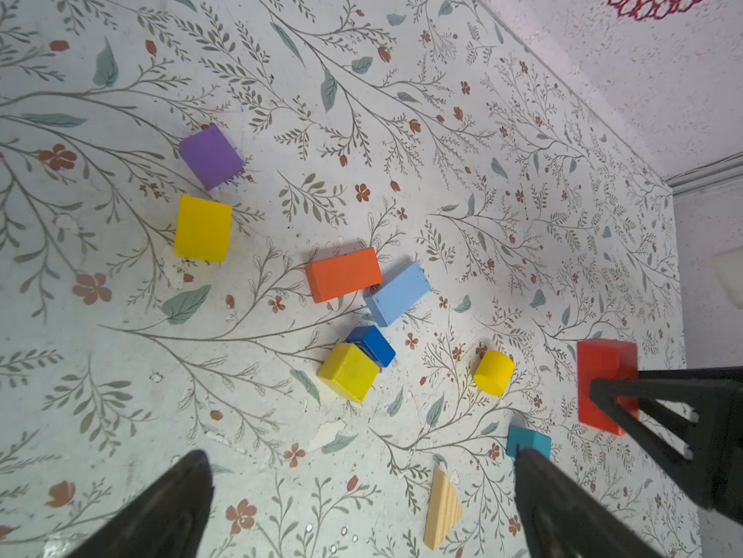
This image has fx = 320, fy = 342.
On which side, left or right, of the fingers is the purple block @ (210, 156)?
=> left
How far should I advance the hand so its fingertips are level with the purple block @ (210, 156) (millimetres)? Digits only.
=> 174
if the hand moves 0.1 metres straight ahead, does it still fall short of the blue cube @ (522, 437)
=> yep
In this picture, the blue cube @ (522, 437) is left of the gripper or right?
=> right
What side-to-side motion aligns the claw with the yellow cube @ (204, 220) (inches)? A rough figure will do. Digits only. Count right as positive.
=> -4
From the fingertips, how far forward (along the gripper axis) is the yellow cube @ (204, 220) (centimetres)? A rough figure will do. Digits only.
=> 14
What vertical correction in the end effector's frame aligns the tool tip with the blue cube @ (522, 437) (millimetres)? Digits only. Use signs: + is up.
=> -192
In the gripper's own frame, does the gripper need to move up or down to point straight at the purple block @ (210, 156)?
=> up
